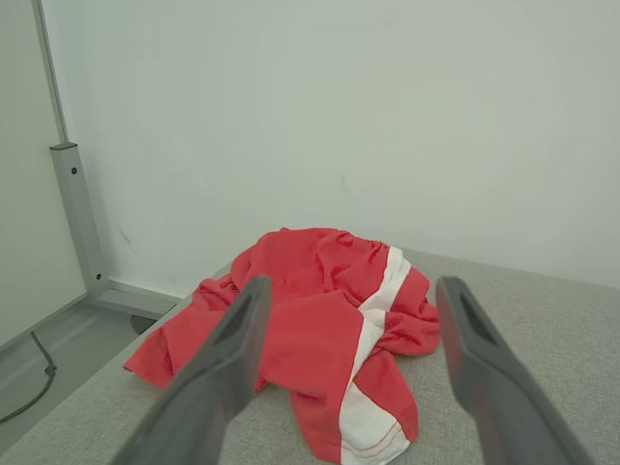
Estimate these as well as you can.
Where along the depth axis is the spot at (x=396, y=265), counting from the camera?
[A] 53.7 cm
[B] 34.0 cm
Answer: [B] 34.0 cm
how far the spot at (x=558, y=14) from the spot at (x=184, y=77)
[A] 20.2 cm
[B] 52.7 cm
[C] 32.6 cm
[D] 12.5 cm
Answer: [B] 52.7 cm
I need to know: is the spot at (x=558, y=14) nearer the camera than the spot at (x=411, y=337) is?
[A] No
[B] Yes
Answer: [A] No
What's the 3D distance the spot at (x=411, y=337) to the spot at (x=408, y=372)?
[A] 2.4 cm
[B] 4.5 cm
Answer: [A] 2.4 cm
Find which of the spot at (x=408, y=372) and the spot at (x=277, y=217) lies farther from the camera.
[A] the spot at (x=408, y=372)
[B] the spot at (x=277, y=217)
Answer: [B] the spot at (x=277, y=217)
